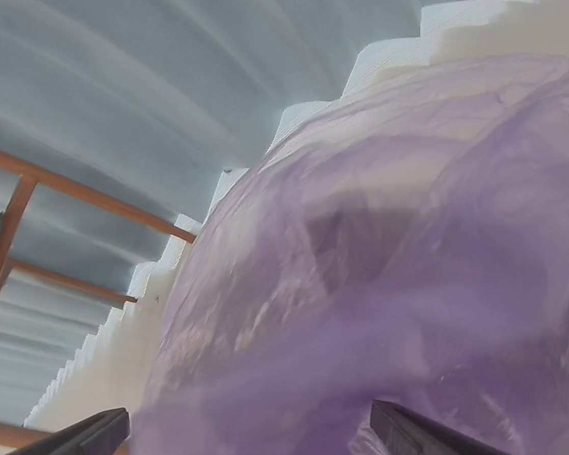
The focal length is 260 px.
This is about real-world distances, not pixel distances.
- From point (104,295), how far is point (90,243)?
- About 165mm, straight-line.
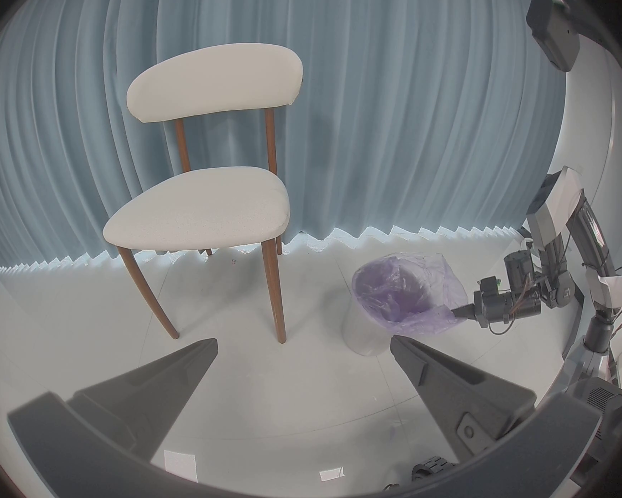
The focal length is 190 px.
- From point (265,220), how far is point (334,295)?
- About 542mm, straight-line.
